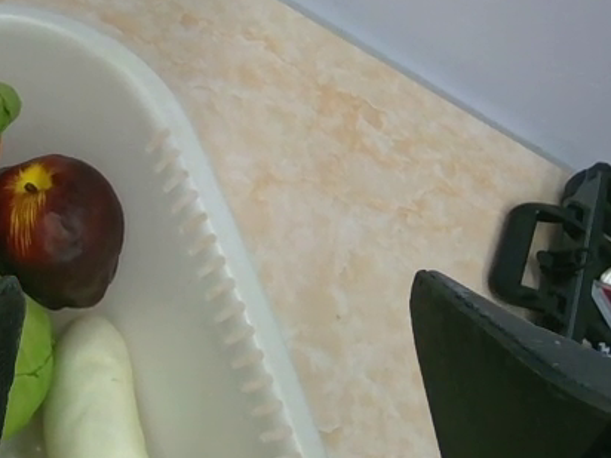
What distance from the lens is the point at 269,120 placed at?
565mm

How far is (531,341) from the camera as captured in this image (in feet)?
0.35

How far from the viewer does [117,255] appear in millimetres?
351

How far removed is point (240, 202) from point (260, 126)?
8.2cm

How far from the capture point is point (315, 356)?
0.49 metres

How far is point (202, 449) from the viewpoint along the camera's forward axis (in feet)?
1.10

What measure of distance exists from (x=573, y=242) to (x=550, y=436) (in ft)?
2.03

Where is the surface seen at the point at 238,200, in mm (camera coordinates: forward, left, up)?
(512, 56, 23)

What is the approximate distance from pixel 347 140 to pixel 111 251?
0.32 metres

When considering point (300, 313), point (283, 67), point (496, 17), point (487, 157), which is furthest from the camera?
point (487, 157)

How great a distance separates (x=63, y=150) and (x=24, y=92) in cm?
3.9

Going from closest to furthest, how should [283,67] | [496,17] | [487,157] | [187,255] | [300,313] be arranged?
[187,255], [300,313], [283,67], [496,17], [487,157]

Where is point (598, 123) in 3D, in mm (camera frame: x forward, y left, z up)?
(772, -330, 121)

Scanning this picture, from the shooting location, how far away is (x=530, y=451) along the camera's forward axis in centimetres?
9.8

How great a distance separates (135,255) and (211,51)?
27.3 centimetres

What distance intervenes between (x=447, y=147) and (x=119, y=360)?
1.478 feet

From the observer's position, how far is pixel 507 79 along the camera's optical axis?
73.1 cm

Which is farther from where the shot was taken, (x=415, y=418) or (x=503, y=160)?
(x=503, y=160)

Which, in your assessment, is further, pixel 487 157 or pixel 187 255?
pixel 487 157

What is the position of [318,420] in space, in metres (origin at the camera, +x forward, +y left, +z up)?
(0.473, -0.007, -0.138)

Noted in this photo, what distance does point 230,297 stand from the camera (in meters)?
0.30

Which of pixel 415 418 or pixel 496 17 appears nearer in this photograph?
pixel 415 418

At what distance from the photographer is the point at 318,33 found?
65.2 centimetres
